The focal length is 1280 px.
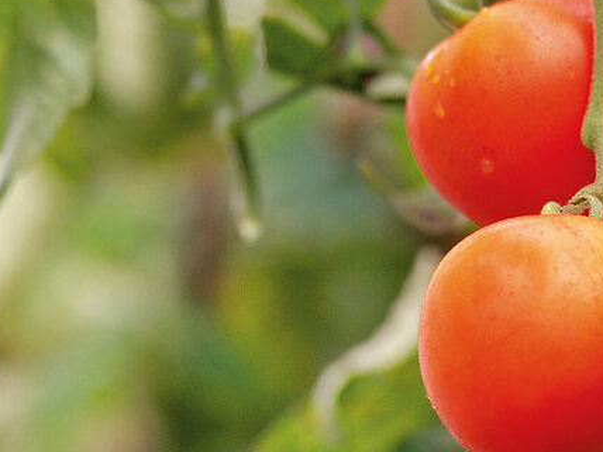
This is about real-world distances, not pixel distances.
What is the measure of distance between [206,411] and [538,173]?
2.79 ft

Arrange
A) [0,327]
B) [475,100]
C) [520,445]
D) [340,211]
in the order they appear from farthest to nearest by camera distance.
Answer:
[0,327] > [340,211] > [475,100] > [520,445]

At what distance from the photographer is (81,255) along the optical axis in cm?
112

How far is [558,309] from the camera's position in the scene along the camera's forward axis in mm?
229

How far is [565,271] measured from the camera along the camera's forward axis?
0.23 metres

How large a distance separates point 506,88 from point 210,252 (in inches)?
35.2

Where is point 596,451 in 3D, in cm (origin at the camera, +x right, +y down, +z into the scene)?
(5, 4, 24)

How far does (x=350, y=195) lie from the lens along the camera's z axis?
99 cm

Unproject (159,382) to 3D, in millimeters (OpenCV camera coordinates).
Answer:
(-117, 129, 1057)

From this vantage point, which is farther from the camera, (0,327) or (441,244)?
(0,327)

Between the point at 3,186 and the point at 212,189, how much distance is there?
2.56 ft

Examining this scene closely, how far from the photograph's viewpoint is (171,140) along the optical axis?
1.10 metres

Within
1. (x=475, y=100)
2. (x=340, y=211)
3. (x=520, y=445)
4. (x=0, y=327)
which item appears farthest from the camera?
(x=0, y=327)

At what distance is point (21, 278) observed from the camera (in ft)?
3.55

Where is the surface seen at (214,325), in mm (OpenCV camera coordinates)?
(-75, 87, 1109)

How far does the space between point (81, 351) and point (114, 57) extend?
23 centimetres

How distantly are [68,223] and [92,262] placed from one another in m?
0.04

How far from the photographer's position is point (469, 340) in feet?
0.78

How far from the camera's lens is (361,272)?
3.26 ft

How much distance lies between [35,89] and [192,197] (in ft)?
2.43

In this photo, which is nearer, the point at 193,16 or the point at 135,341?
the point at 193,16

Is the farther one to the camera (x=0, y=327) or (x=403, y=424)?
(x=0, y=327)

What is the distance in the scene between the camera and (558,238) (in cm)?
23
